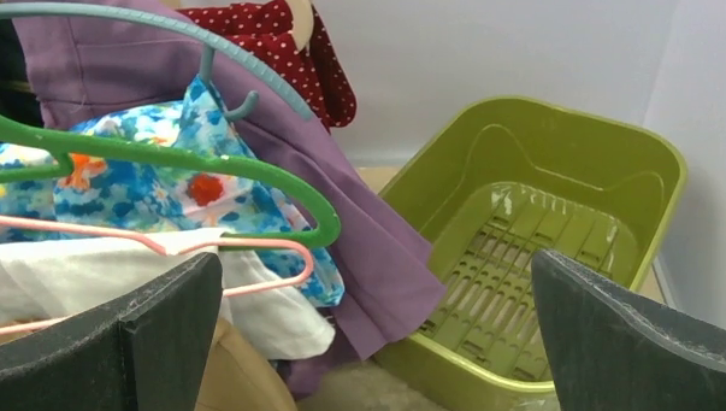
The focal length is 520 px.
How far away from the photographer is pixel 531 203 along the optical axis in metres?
0.739

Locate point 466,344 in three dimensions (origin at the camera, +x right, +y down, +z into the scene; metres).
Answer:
(0.123, 0.164, 0.614)

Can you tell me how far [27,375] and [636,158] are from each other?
26.39 inches

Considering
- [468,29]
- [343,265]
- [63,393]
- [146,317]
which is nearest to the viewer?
[63,393]

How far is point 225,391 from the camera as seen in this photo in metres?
0.351

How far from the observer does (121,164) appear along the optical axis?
33.4 centimetres

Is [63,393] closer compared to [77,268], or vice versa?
[63,393]

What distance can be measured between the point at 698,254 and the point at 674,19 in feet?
1.010

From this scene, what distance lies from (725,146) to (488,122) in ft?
0.913

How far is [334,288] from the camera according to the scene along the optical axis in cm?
37.2

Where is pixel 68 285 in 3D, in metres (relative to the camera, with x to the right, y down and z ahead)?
(-0.182, 0.049, 0.326)

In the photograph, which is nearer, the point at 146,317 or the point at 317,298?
the point at 146,317

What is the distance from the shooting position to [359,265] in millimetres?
415

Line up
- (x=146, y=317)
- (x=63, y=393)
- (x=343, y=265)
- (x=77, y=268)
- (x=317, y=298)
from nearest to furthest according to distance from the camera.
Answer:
(x=63, y=393) < (x=146, y=317) < (x=77, y=268) < (x=317, y=298) < (x=343, y=265)

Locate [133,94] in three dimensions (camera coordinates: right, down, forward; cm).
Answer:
(-15.7, -7.6, 36.3)

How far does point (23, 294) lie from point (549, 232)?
0.595 m

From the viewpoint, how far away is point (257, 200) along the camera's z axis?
12.69 inches

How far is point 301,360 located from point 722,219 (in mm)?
492

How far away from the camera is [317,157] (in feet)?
1.228

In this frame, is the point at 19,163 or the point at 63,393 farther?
the point at 19,163

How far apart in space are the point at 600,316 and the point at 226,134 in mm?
246

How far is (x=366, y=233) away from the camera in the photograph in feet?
1.313

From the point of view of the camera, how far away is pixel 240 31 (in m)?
0.480
